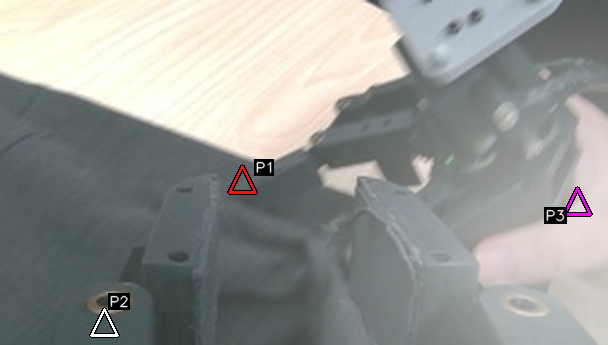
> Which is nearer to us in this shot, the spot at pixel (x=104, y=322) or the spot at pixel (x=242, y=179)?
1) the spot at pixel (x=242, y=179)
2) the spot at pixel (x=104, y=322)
2
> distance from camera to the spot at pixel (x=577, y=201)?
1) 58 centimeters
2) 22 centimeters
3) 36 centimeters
2
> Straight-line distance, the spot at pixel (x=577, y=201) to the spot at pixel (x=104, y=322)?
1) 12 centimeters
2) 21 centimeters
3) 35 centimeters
2
